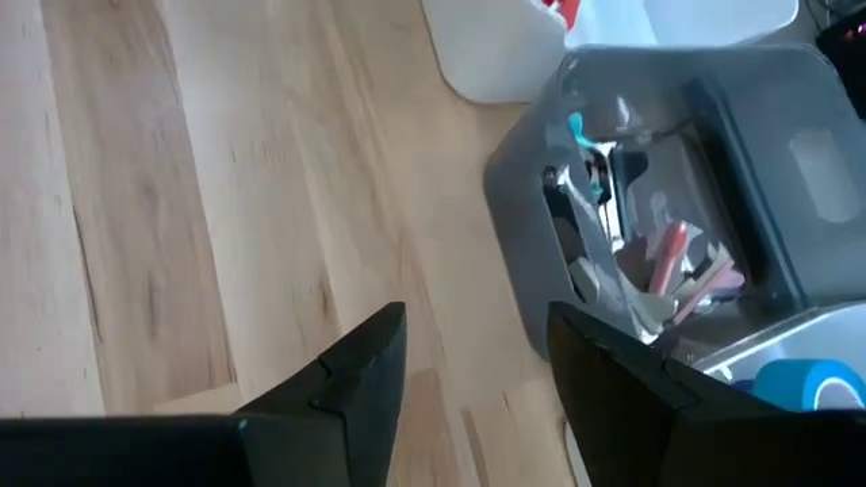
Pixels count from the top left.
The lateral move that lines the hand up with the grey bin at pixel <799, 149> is 20.1 centimetres right.
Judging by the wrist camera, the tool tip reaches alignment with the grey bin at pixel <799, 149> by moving up.
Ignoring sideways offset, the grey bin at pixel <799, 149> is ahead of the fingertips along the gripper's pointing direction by 16.4 centimetres.
